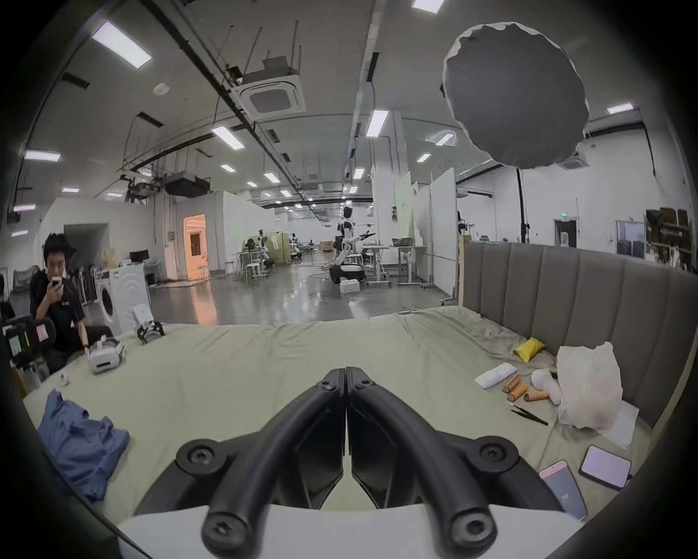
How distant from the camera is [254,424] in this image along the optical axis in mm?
355

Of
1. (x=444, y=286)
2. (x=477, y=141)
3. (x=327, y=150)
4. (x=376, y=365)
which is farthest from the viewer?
(x=327, y=150)

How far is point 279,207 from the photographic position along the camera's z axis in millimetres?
6681

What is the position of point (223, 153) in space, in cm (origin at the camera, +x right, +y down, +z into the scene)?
(-421.4, -423.8, 521.0)

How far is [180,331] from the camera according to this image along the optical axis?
818mm

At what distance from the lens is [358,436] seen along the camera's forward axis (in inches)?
3.07

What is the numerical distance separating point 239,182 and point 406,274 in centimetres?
664.6

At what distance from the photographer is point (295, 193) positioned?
6.925 metres

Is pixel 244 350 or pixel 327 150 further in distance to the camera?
pixel 327 150

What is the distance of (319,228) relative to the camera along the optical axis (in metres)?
6.840

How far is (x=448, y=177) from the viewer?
2344 millimetres

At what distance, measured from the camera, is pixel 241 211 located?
6568mm

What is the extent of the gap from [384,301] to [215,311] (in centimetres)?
266.9

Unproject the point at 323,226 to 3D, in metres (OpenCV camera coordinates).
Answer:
(-0.869, -1.830, 6.833)

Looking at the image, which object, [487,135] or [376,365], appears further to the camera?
[487,135]

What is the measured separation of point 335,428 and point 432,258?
11.767 ft

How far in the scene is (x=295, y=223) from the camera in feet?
22.121

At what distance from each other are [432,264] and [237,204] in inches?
260.84

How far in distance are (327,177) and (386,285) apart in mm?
5414

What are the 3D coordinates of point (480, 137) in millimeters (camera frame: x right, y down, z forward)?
(672, -729, 750)

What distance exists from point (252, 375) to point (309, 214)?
6.796m

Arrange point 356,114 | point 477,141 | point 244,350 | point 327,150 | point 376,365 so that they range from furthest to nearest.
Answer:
point 327,150 > point 356,114 > point 477,141 > point 244,350 > point 376,365

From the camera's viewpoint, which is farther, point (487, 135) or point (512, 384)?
point (487, 135)
